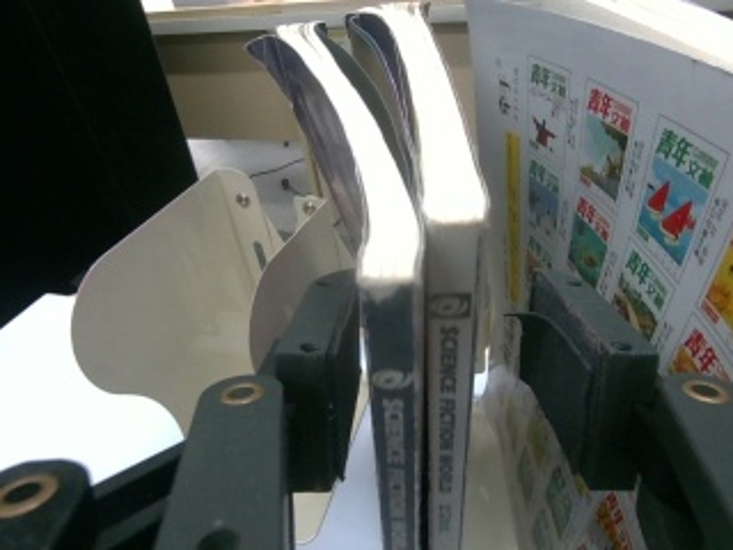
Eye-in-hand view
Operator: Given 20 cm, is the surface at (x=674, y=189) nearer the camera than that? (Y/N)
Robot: Y
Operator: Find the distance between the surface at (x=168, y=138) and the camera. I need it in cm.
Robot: Approximately 137.6 cm.
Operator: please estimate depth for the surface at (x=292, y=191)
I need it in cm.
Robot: That's 208.5 cm.
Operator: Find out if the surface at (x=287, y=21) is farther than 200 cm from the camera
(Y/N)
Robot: N
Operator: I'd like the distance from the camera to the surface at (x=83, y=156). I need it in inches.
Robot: The surface at (x=83, y=156) sits about 54.0 in away.
